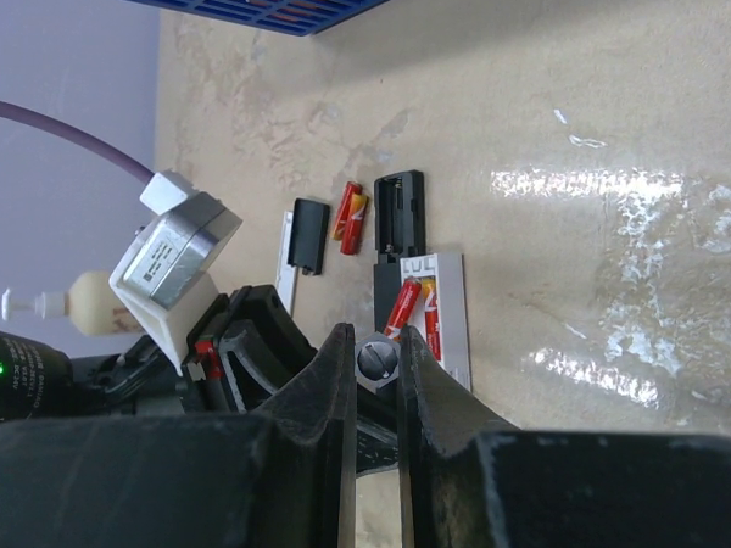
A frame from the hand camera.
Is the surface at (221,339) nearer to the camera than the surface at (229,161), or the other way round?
The surface at (221,339), it seems.
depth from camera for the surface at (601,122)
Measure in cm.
The surface at (601,122) sits about 20.3 cm away.
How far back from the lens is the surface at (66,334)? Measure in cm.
I'd estimate 74.1 cm.
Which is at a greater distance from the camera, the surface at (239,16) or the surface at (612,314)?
The surface at (239,16) is farther.
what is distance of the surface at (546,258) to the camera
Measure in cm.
Somewhere near 22.4 cm.
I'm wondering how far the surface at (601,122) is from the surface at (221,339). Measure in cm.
It's about 19.2 cm.
